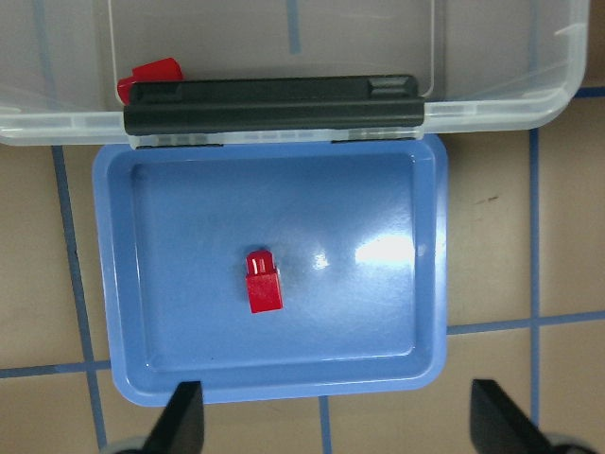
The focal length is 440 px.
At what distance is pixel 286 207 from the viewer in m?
0.440

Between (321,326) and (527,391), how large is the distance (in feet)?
0.806

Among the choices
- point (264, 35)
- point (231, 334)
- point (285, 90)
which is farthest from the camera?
point (231, 334)

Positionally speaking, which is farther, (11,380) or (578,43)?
(11,380)

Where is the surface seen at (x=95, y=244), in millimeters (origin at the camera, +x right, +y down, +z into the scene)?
(-211, 18, 435)

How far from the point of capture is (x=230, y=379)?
0.447 meters

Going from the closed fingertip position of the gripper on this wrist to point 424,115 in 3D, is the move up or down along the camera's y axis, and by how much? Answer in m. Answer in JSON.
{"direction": "up", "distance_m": 0.126}

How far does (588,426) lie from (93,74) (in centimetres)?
65.1

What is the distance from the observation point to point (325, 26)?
422 mm

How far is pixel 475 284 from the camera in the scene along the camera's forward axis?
466 mm

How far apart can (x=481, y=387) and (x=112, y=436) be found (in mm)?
450

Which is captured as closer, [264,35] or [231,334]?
[264,35]

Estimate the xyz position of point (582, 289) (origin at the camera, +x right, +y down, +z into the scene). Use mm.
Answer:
(301, 69, 475)

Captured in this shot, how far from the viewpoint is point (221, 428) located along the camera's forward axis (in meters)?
0.468

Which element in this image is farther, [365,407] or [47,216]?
[365,407]

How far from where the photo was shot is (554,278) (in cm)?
47.1

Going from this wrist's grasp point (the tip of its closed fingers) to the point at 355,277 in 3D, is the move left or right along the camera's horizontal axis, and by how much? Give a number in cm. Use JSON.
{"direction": "right", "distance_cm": 4.0}

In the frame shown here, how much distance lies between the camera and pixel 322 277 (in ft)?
1.484

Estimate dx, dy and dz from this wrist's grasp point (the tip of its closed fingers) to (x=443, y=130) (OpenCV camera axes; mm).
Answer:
(76, -120, 120)

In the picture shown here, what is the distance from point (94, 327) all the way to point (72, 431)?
0.386 feet

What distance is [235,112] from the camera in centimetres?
26.1

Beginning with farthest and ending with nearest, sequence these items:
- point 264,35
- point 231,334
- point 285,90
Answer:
point 231,334
point 264,35
point 285,90

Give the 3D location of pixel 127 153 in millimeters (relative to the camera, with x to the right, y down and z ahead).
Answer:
(-167, -68, 408)

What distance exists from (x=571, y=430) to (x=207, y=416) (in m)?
0.412

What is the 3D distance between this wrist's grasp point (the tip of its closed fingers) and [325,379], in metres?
0.302

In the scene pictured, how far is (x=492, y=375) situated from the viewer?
1.578 feet

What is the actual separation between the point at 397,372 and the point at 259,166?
0.831ft
